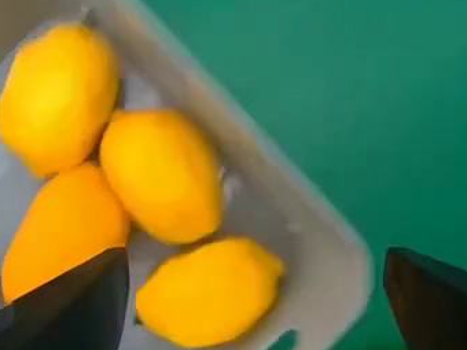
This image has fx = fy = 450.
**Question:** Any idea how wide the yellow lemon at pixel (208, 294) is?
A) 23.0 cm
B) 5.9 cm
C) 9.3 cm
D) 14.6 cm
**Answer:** B

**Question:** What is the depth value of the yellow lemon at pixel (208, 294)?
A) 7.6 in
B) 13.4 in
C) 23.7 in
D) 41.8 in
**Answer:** A

